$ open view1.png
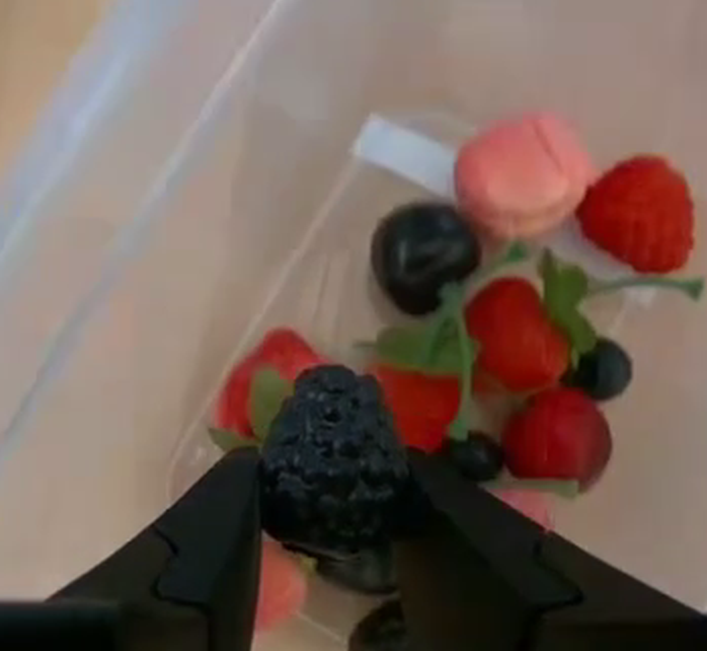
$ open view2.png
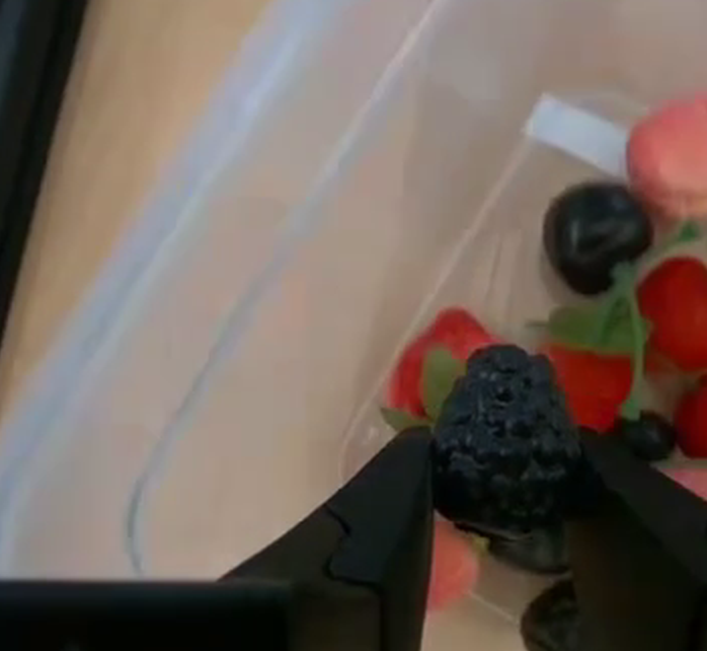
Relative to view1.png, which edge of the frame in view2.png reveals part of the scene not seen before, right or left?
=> left
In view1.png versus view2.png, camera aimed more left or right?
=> right
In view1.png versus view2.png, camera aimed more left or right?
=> right
